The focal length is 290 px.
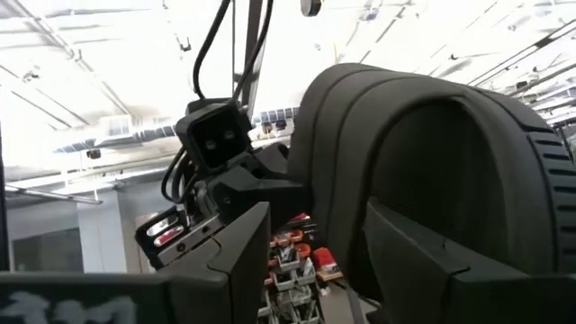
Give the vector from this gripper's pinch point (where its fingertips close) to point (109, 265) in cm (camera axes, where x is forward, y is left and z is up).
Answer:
(439.1, 281.8, -157.2)

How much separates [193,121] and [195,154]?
2.7 cm

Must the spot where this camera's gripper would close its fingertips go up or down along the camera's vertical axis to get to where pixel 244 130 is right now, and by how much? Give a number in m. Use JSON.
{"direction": "up", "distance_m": 0.047}

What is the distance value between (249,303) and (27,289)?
0.049 m

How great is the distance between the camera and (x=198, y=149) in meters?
0.235

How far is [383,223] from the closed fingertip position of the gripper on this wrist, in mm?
28

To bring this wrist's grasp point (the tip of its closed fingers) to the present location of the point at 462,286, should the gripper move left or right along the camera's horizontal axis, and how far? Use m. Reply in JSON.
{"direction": "right", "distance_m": 0.022}

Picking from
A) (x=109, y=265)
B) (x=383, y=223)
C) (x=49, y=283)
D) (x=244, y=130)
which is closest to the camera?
(x=49, y=283)

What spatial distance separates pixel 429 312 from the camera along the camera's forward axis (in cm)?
6.5

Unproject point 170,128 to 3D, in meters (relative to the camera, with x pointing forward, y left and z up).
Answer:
(4.072, 1.664, 0.504)

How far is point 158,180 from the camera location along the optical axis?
513.6 centimetres

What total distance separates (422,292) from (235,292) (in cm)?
4.3

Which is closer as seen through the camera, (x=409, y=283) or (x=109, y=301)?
(x=109, y=301)

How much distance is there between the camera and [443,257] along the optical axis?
63mm

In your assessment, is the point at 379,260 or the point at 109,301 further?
the point at 379,260

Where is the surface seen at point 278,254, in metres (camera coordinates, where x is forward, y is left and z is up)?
(2.347, 0.085, -0.728)

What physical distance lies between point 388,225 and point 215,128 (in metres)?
0.185

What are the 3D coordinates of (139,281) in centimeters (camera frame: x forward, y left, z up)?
(3.4, 1.8, -1.4)

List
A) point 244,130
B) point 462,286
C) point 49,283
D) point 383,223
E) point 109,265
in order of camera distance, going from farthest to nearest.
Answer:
point 109,265, point 244,130, point 383,223, point 462,286, point 49,283

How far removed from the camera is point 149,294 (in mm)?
35

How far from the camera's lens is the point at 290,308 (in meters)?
2.258

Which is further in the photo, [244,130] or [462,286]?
[244,130]

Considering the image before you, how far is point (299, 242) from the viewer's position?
244.5 cm

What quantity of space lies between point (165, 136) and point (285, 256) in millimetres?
2796

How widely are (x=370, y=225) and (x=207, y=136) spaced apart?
0.174m

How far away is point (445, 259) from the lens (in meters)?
0.063

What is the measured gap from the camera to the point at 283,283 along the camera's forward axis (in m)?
2.296
